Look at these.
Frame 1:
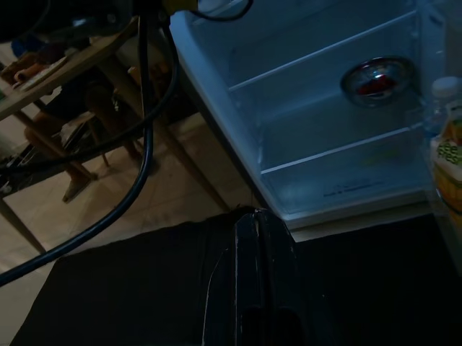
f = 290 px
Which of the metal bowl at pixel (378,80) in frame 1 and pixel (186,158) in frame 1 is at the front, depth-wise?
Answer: The closer one is the metal bowl at pixel (378,80) in frame 1.
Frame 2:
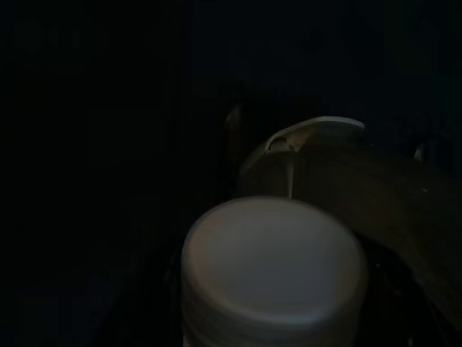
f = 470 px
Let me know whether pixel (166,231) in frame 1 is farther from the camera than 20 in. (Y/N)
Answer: Y
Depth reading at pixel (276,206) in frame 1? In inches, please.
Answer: It's roughly 33.2 in from the lens.
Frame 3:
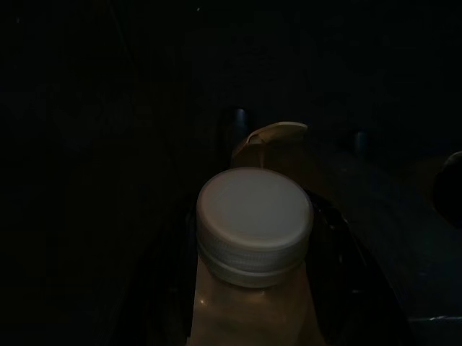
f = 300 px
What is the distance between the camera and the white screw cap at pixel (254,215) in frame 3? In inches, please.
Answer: Its depth is about 3.3 in.
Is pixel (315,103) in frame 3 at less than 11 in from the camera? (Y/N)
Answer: N
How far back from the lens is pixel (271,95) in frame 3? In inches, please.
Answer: Pixel (271,95) in frame 3 sits about 25.3 in away.
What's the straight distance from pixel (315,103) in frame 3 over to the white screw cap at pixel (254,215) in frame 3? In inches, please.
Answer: It comes to 24.2 in.
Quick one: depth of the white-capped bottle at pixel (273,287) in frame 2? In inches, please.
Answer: The white-capped bottle at pixel (273,287) in frame 2 sits about 3.2 in away.
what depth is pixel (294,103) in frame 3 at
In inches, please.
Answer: It's 25.3 in away.
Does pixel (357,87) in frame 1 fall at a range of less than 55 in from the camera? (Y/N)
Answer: Y
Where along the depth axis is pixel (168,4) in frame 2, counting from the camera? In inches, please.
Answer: 20.6 in, roughly.
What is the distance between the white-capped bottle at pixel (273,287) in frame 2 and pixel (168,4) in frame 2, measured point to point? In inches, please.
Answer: Around 19.4 in, point to point.
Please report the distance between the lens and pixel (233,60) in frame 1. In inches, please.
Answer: Somewhere near 28.4 in.
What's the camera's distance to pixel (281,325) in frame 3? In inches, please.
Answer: Looks like 3.8 in.
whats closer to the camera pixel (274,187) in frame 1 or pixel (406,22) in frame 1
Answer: Pretty sure it's pixel (406,22) in frame 1.
